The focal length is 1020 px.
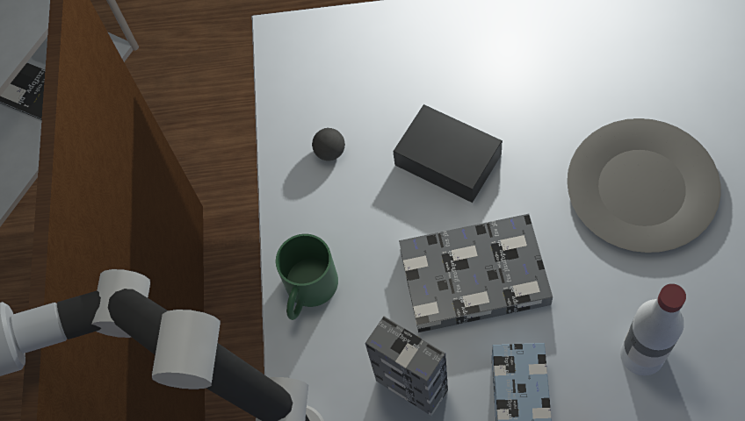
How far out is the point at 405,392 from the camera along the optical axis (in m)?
1.359

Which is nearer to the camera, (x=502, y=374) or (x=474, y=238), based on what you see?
(x=502, y=374)

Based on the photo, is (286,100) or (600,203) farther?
(286,100)

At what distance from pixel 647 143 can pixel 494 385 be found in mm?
448

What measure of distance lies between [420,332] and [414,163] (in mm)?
253

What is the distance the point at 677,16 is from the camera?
1628mm

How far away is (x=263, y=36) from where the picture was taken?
167.9cm

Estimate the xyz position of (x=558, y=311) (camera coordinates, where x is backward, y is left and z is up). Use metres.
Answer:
(-1.434, -0.262, -0.143)

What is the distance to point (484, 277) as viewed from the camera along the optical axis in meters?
1.431

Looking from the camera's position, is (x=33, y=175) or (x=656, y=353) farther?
(x=33, y=175)

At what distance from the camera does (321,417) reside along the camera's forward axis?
1.365 m

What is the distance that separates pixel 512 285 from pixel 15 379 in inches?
50.19

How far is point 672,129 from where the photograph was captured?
152.4 cm

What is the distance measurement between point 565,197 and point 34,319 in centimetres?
76.5

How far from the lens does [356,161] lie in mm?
1564

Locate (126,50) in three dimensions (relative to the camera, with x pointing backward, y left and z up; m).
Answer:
(-2.535, 0.611, 0.399)

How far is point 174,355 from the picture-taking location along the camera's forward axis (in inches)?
39.75
